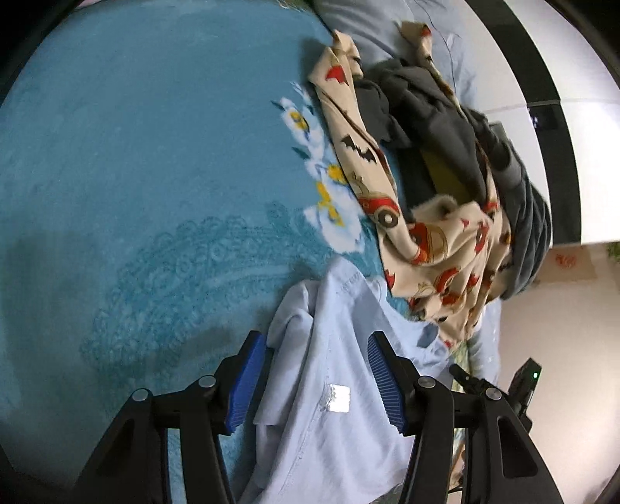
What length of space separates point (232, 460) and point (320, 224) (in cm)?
19.7

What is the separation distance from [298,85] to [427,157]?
0.687ft

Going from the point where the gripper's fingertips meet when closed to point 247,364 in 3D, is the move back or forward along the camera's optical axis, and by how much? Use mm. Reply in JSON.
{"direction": "back", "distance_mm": 38}

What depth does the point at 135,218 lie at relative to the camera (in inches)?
3.94

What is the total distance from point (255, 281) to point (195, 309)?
1.73 inches

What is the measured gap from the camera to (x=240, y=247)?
146 millimetres

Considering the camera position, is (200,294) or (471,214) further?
(471,214)

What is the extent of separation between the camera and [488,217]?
258 mm

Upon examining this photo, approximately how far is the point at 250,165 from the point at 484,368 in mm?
844

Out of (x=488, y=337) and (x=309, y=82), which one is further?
(x=488, y=337)

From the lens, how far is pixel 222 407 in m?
0.067

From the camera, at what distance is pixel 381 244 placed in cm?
25.3

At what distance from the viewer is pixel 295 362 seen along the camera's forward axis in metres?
0.136

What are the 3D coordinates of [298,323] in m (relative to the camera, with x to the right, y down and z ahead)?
(-0.009, 0.031, 0.143)

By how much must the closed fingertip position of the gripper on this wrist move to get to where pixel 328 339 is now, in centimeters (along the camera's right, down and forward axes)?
(1.0, 0.9, 1.9)

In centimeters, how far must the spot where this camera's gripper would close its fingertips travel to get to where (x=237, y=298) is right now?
5.1

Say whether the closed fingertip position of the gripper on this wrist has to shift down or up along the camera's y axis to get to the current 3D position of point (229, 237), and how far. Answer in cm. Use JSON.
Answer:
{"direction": "up", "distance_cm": 5.6}

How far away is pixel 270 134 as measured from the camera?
0.170 metres

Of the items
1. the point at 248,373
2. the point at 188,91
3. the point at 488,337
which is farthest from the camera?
the point at 488,337

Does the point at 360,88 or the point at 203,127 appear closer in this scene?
the point at 203,127

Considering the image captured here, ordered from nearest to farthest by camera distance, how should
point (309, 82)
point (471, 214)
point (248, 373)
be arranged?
point (248, 373) → point (309, 82) → point (471, 214)

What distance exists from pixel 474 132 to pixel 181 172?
43.6cm

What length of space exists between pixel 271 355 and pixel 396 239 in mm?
179

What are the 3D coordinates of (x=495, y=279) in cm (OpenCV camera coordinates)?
(32.6, 1.4, 33.8)

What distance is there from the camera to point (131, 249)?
99mm

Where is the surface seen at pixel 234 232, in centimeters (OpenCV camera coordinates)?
(-5.0, -2.5, 14.4)

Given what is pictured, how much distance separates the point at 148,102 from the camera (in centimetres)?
9.9
